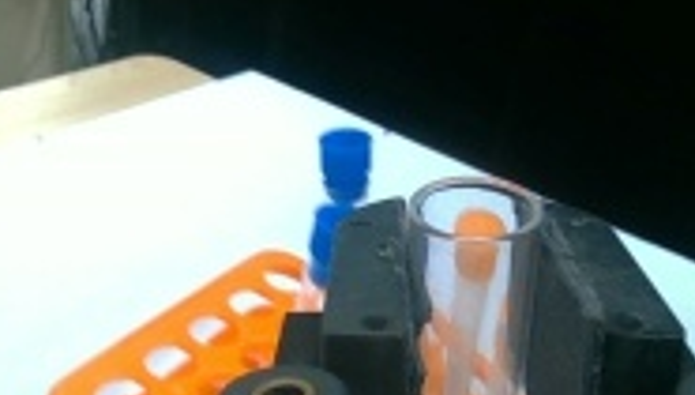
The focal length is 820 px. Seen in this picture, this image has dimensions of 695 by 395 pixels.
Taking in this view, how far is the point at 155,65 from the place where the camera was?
2.224 ft

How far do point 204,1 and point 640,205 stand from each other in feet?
2.75

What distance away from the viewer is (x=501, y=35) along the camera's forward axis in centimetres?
119.6

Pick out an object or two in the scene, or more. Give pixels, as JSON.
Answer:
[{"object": "clear uncapped tube", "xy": [471, 374]}]

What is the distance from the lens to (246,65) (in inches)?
60.84

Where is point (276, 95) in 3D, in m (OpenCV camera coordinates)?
(-0.052, -0.074, 0.611)

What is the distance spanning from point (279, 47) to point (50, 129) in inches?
37.94

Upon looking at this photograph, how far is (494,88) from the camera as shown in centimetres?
122.4

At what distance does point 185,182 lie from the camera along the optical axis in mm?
478

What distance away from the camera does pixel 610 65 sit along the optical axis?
110.0 cm

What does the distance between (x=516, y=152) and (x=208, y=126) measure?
2.480ft

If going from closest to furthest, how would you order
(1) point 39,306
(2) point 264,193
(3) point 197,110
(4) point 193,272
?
(1) point 39,306, (4) point 193,272, (2) point 264,193, (3) point 197,110

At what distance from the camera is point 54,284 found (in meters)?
0.37

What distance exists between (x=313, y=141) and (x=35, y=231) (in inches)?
7.92

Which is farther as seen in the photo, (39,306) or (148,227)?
(148,227)

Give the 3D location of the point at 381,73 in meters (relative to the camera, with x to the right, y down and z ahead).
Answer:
(0.057, -0.200, 1.350)

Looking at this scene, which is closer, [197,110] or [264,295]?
[264,295]

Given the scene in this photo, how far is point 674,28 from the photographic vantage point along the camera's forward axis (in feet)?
3.40
